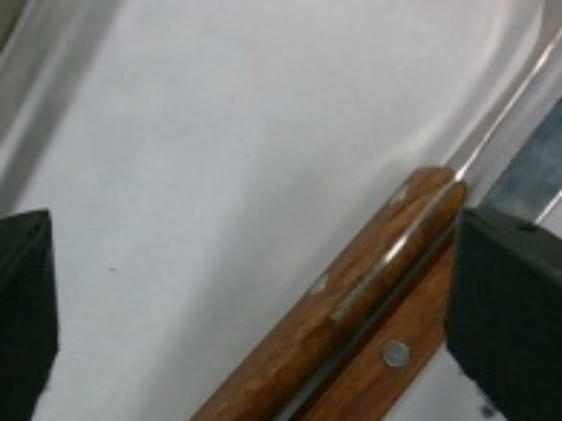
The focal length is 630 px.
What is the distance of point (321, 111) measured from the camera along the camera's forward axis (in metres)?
0.157

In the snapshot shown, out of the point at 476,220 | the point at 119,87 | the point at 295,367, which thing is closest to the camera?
the point at 476,220

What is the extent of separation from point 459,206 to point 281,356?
0.051 metres

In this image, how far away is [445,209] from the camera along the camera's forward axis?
0.462ft

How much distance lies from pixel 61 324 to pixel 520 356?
0.110 m

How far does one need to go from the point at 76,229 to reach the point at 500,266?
0.106 meters

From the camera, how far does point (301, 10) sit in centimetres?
16.0

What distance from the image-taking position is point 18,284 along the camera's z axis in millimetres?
78

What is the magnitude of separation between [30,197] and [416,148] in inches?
3.86

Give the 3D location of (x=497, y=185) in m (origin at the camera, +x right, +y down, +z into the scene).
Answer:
(0.049, -0.006, 0.150)

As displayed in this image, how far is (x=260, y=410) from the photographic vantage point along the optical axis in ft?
0.451

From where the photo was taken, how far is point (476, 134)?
155mm

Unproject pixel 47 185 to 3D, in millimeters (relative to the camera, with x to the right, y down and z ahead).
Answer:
(-61, -6, 157)

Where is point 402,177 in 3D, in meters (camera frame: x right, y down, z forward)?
(0.029, -0.008, 0.155)

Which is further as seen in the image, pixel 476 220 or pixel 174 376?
pixel 174 376

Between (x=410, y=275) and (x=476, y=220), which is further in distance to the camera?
(x=410, y=275)

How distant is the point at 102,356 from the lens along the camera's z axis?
0.500 ft

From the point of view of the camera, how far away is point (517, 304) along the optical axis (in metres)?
0.085

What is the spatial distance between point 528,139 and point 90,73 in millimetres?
108

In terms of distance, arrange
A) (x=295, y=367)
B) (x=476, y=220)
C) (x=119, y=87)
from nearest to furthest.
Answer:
(x=476, y=220)
(x=295, y=367)
(x=119, y=87)

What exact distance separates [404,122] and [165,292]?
72mm

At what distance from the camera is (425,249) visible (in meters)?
0.143
